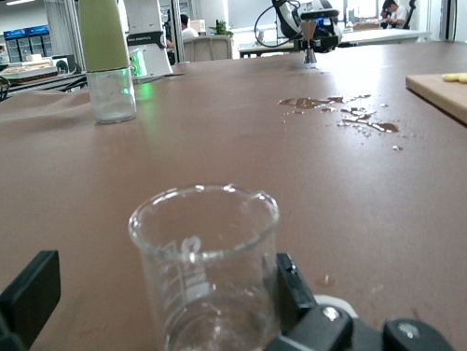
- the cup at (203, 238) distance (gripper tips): 0.022 m
